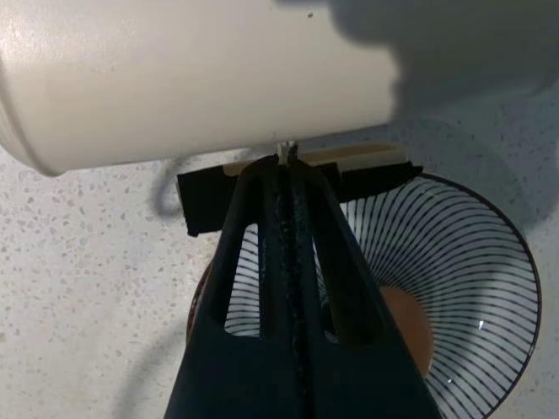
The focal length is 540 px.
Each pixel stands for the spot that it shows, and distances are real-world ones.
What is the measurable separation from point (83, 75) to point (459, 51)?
0.069m

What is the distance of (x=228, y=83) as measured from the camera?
0.100 m

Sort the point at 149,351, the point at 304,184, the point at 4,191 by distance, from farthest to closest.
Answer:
1. the point at 149,351
2. the point at 4,191
3. the point at 304,184

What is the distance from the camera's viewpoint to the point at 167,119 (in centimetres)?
10.3

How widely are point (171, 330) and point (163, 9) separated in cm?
24.2

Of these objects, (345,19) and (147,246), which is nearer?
(345,19)

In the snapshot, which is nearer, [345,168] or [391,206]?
[345,168]

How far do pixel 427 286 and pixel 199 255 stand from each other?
0.126 meters

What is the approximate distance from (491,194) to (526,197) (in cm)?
2.0

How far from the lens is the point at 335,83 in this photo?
10.5 cm

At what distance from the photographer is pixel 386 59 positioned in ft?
0.336

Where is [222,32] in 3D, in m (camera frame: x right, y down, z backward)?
(-0.010, -0.031, -0.094)

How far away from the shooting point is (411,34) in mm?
100

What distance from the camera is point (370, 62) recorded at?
10.2 cm

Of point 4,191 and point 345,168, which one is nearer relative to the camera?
point 345,168

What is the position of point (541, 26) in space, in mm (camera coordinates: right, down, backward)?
(48, -34, -104)

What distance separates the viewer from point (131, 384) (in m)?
0.314

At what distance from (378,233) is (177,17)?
0.212 meters

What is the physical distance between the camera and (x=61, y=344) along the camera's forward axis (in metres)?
0.298

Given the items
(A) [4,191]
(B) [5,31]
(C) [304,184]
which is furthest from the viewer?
(A) [4,191]

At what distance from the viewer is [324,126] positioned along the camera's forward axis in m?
0.114

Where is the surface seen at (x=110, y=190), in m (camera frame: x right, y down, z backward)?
(-0.087, -0.010, -0.269)

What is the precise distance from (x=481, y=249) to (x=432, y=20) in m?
0.219
